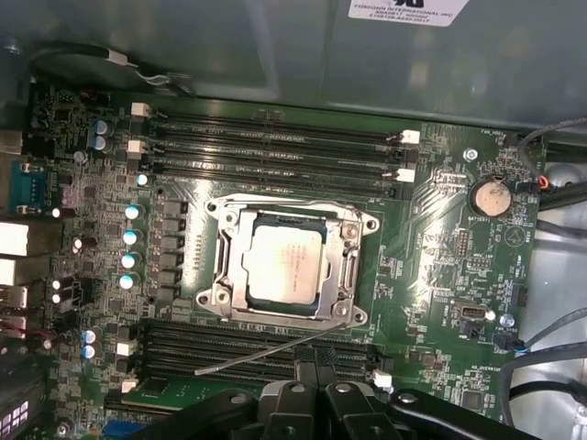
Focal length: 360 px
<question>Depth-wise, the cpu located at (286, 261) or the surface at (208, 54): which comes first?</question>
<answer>the surface at (208, 54)</answer>
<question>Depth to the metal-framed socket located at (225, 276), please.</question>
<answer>21.8cm</answer>
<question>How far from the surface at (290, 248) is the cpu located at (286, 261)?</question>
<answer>0.8cm</answer>
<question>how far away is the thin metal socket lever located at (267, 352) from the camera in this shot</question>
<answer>21.9cm</answer>
